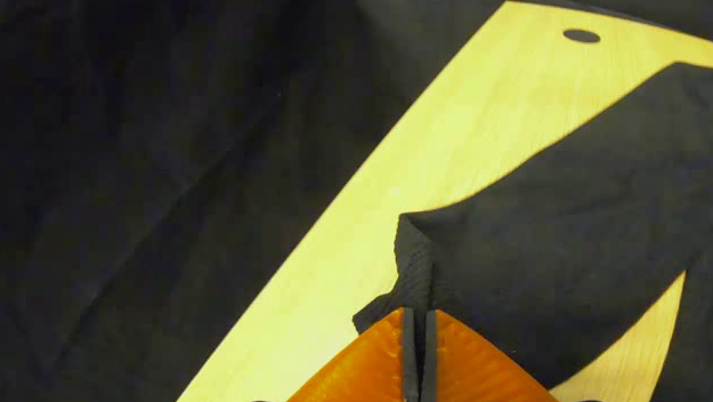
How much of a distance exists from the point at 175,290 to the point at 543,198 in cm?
52.3

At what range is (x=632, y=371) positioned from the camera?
4.86 inches

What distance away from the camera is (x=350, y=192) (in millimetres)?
255

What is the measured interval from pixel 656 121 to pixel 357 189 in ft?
0.87

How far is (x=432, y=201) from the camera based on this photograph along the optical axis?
23.4 centimetres

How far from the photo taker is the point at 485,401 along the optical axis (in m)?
0.08

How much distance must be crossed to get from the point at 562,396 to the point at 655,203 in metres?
0.15

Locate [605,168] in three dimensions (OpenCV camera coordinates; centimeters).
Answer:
(17.4, -2.3, 21.0)

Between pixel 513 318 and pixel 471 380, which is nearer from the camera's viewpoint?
pixel 471 380

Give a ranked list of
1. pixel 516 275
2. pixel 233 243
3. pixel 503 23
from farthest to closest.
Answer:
pixel 233 243 > pixel 503 23 > pixel 516 275

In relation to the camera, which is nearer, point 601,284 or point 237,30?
point 601,284

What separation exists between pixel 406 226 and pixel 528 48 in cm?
31.3

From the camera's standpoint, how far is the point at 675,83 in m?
0.24

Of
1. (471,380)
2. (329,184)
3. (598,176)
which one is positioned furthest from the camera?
(329,184)

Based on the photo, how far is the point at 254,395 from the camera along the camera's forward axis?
0.543ft

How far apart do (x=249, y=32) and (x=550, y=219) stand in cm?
52.7

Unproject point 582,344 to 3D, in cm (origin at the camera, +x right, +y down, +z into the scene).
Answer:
(10.7, 8.7, 14.3)

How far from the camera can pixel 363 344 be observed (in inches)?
4.59

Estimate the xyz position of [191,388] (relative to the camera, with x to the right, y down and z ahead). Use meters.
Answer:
(-0.105, 0.127, 0.171)

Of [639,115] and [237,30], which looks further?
[237,30]

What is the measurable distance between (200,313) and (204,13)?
0.51 m

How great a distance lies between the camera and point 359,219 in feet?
0.78

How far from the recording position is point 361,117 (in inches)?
35.31
